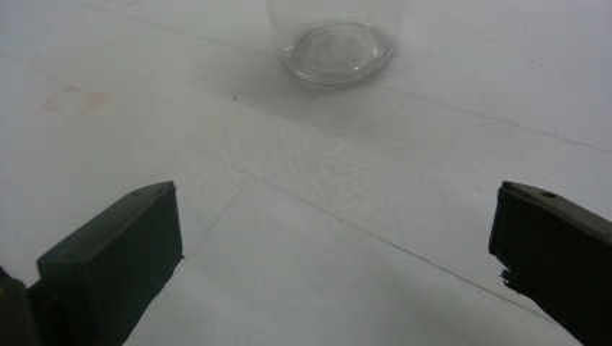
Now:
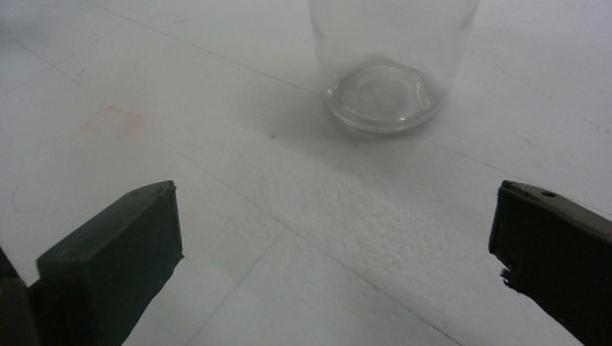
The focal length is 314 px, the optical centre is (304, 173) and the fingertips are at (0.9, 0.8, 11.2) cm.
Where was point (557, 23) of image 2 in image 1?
out of view
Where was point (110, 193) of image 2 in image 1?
[78, 171]
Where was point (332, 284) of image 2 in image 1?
[298, 220]
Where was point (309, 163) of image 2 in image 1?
[271, 118]
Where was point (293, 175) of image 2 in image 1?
[256, 130]
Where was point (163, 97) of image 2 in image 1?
[123, 73]
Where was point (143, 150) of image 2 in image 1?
[107, 124]
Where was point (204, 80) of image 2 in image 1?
[163, 54]
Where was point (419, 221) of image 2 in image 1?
[376, 157]
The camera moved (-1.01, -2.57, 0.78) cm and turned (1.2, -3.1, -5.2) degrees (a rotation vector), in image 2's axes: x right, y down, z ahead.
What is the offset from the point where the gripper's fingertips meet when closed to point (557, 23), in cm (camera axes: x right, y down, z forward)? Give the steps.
Same point in image 1: out of view, so can't triangulate
Depth ≈ 24.0 cm
Right of the camera ≈ 19.5 cm
Down from the camera ≈ -11.6 cm
From the fingertips = (right, down, depth) − fingertips = (19.5, -11.6, 24.0) − (0.9, 0.8, 11.2) = (18.6, -12.4, 12.8) cm
Would closing now pinch that exact spot? no
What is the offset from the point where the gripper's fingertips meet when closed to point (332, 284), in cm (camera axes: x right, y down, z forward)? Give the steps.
Same point in image 1: (298, 220)
Lens distortion: small
Corrected for the turn = (298, 220) rotated by (-1.2, 3.1, 5.2) degrees = (310, 227)
Disparity in y = 227 − 284 = -57 px
Pixels from centre = 227 − 173 = 54 px
Depth = (focal length × move down − pixels from centre × move ahead) ÷ disparity = (314 × (-2.57) − 54 × 0.78) ÷ (-57) = (-806.98 − 42.12) ÷ (-57) = -849.1 ÷ (-57) = 14.9 cm
Right of the camera = (x − centre x) × depth ÷ focal length = (332 − 304) × 14.9 ÷ 314 = 1.3 cm
Down from the camera = (y − centre y) × depth ÷ focal length = (284 − 173) × 14.9 ÷ 314 = 5.3 cm
From the fingertips = (right, down, depth) − fingertips = (1.3, 5.3, 14.9) − (0.9, 0.8, 11.2) = (0.4, 4.5, 3.7) cm
Would closing now pinch that exact spot? no
